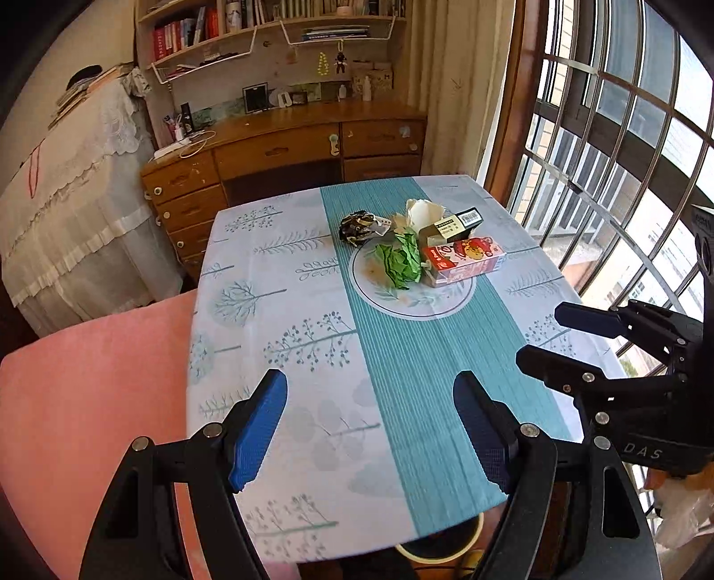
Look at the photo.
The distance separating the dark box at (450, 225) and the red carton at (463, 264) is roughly 6 cm.
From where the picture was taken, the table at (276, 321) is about 37 cm away.
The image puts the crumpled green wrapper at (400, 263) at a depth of 39 cm.
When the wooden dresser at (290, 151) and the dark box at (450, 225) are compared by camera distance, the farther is the wooden dresser.
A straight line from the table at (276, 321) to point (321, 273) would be 11 cm long.
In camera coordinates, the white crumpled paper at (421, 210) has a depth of 44 cm.
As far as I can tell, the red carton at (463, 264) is 39 cm from the camera.
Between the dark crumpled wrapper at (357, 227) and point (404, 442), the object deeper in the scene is the dark crumpled wrapper at (357, 227).
